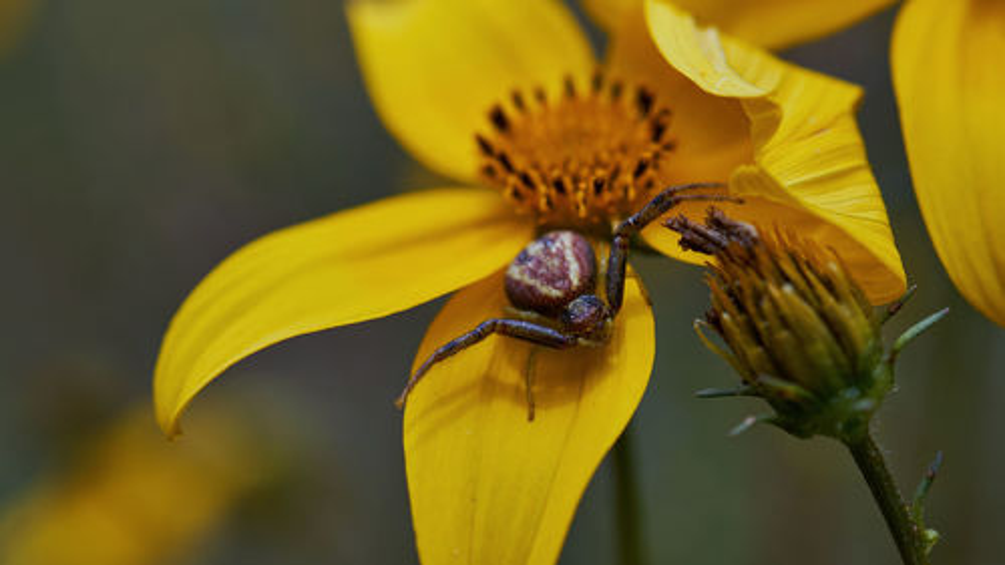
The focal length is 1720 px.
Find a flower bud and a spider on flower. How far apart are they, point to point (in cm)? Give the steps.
Flower bud: pixel (792, 326), depth ≈ 6.7 cm
Spider on flower: pixel (567, 288), depth ≈ 7.6 cm
Gap across the image ≈ 0.9 cm
Depth gap = 7.6 − 6.7 = 0.9 cm
Total distance = √(gap across the image² + depth gap²) = √(0.9² + 0.9²) = 1.3 cm
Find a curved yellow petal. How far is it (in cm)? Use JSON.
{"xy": [330, 282], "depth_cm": 8.2}
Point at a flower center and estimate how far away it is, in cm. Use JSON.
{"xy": [577, 151], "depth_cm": 8.5}
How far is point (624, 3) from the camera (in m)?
0.093
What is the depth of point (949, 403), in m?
0.098
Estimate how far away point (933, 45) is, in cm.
7.8
